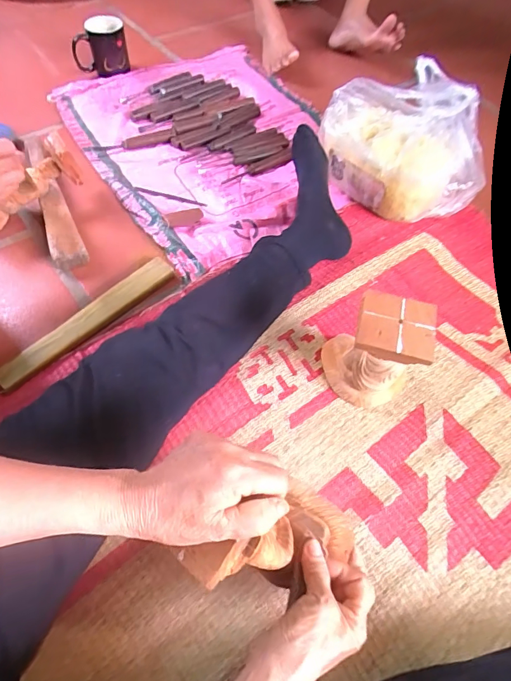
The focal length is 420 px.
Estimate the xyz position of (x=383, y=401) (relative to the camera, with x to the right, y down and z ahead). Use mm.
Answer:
(172, 82, 561)

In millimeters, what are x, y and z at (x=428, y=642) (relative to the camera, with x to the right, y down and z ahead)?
(177, 309, 427)

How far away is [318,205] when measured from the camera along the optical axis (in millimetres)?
636

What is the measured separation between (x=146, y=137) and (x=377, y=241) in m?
0.496

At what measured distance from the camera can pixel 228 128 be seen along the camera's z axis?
33.18 inches

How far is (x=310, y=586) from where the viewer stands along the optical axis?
36.1 centimetres

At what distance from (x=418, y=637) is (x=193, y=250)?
1.896 ft

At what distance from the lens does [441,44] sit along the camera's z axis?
100.9 cm

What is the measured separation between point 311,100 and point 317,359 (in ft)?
2.041

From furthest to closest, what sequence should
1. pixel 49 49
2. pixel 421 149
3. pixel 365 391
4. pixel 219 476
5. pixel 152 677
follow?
pixel 49 49, pixel 421 149, pixel 365 391, pixel 152 677, pixel 219 476

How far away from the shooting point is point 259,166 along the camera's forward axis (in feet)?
2.583

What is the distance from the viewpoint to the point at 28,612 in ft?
1.230

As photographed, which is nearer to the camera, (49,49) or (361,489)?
(361,489)

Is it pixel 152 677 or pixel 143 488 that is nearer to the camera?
pixel 143 488

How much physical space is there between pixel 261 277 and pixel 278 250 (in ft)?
0.212

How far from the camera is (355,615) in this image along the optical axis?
35.3 cm

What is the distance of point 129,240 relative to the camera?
2.282 ft

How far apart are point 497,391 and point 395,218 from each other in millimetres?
332

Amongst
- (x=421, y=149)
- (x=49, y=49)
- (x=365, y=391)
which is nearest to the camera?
(x=365, y=391)

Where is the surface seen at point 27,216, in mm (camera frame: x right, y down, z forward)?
(-385, -209, 703)

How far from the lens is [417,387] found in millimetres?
577

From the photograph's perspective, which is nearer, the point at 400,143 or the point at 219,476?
the point at 219,476

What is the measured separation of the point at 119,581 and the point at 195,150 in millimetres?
729
